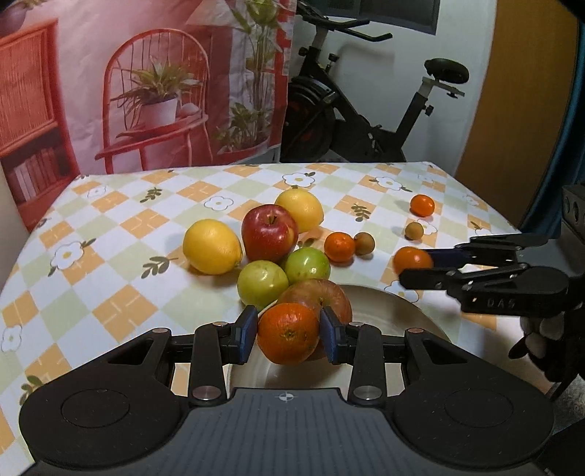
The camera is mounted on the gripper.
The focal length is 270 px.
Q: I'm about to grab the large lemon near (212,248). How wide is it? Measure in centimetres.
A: Around 6.1 centimetres across.
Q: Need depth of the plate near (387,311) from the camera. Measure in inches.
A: 9.8 inches, roughly.
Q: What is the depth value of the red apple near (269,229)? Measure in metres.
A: It's roughly 0.270 metres from the lens.
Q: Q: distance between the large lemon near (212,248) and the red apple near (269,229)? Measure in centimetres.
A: Roughly 5.9 centimetres.
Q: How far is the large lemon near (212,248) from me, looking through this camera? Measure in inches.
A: Roughly 10.2 inches.
